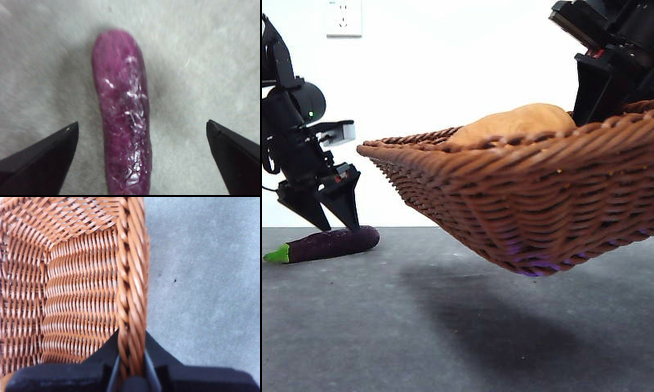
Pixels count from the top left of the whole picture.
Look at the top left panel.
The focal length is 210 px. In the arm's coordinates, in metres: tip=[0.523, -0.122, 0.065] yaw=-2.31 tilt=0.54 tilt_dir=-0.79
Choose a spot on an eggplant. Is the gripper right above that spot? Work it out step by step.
Eggplant: pixel (126, 122)
Going straight down, the gripper lands at: (142, 127)
Gap right in the image ≈ -0.011 m
Gap up in the image ≈ 0.003 m
Image right, in the arm's axes = (cos(yaw), sin(yaw)) = (cos(-2.31), sin(-2.31)) = (-0.674, -0.739)
Image up, in the arm's axes = (-sin(yaw), cos(yaw)) = (0.739, -0.674)
Move = gap right × image right + gap up × image up = -0.011 × (-0.674, -0.739) + 0.003 × (0.739, -0.674) = (0.010, 0.006) m
Target = tip + move = (0.523, -0.122) + (0.010, 0.006) = (0.533, -0.116) m
Length of the move = √(0.010² + 0.006²) = 0.012 m
Lined up (within 0.02 m)? 0.012 < 0.02, so yes
